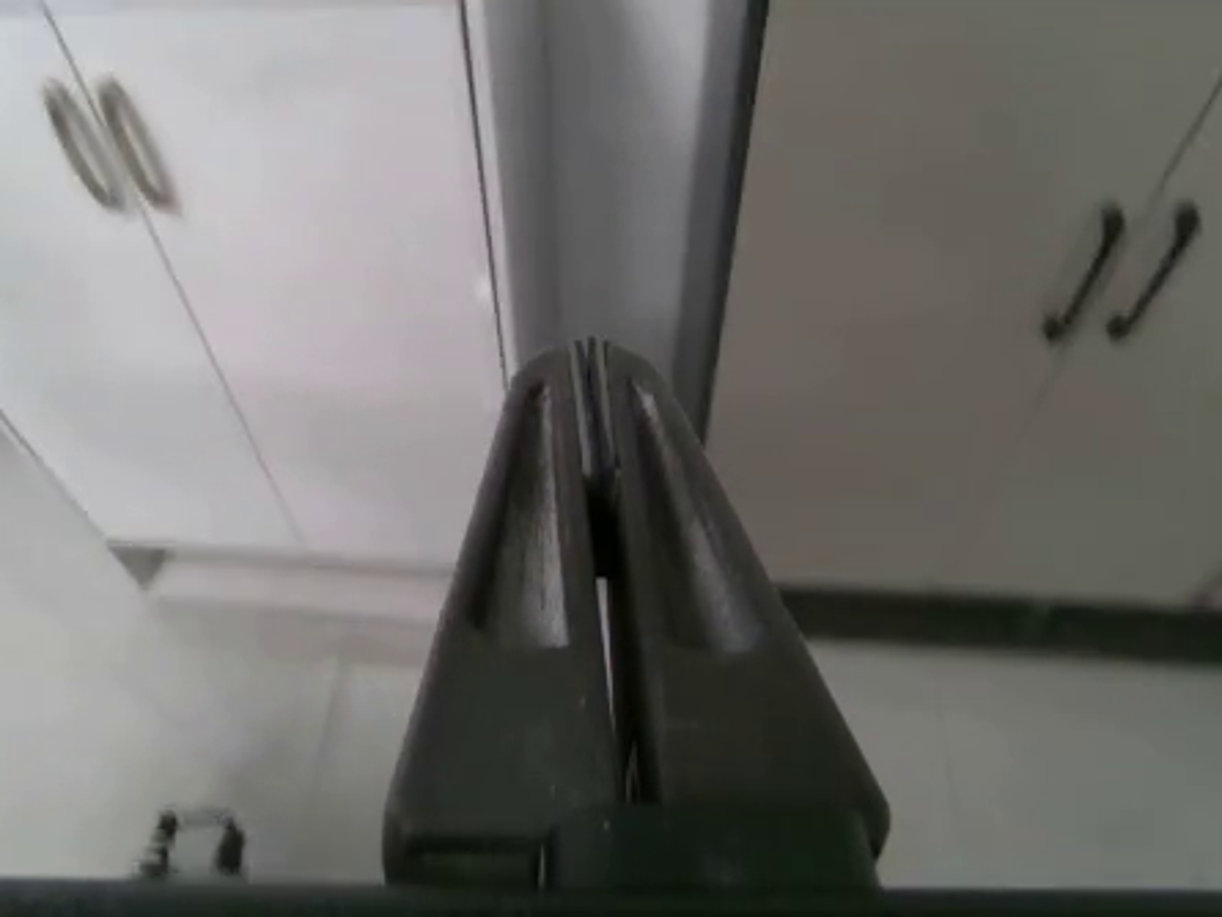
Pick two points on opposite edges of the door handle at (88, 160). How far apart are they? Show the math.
Real span ≈ 10.6 cm
Endpoints: (49, 83), (113, 210)
Span in the image = √((113 − 49)² + (210 − 83)²) = 142 px
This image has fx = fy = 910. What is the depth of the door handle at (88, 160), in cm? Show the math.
Depth = focal length × real span / span in the image = 910 × 10.6 / 142 = 67.9 cm
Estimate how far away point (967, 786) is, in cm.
108.3
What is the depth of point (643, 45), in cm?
90.1
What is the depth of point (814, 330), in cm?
74.9
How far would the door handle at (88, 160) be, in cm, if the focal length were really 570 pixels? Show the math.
Depth = focal length × real span / span in the image = 570 × 10.6 / 142 = 42.5 cm
